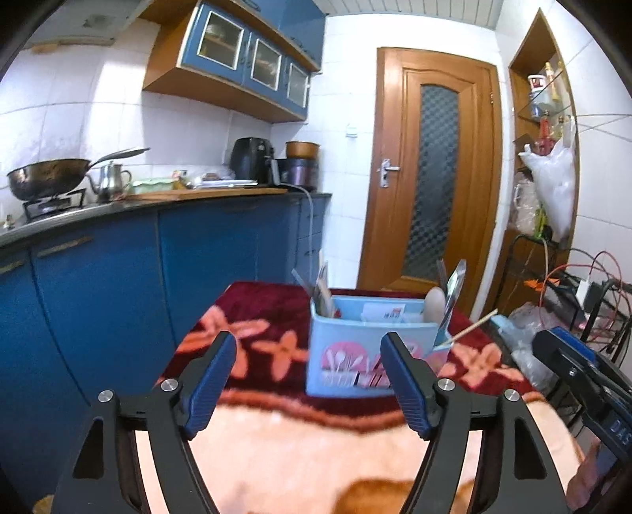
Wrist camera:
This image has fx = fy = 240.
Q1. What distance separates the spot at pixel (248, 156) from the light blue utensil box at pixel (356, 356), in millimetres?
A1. That's roughly 1176 mm.

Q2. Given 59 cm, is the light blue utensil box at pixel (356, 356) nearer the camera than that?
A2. Yep.

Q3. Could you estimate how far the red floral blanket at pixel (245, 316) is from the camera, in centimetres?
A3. Estimated at 43.4 cm.

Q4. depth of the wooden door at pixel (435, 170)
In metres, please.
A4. 1.261 m.

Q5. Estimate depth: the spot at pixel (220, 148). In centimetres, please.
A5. It's about 127.0 cm away.

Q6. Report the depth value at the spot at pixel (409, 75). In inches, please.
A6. The camera is 42.7 in from the spot at pixel (409, 75).

